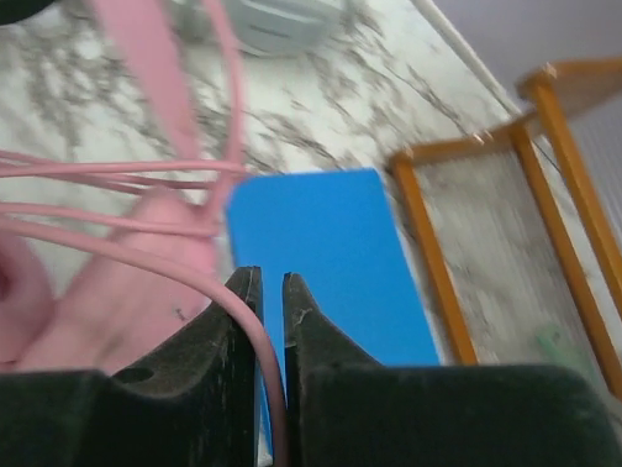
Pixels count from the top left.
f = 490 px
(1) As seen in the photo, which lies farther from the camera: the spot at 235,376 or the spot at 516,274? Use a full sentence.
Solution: Of the spot at 235,376 and the spot at 516,274, the camera is farther from the spot at 516,274.
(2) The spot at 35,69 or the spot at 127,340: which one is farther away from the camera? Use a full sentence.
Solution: Measured from the camera, the farther of the spot at 35,69 and the spot at 127,340 is the spot at 35,69.
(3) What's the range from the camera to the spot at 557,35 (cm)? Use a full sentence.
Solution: The distance from the camera to the spot at 557,35 is 51.3 cm.
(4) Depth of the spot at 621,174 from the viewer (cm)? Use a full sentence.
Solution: The distance between the camera and the spot at 621,174 comes out to 38.8 cm.
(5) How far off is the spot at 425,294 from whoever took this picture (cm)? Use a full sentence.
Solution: The depth of the spot at 425,294 is 46.5 cm.
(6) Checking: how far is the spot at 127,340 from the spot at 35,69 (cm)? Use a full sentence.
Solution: The spot at 35,69 lies at a distance from the spot at 127,340 of about 30.5 cm.
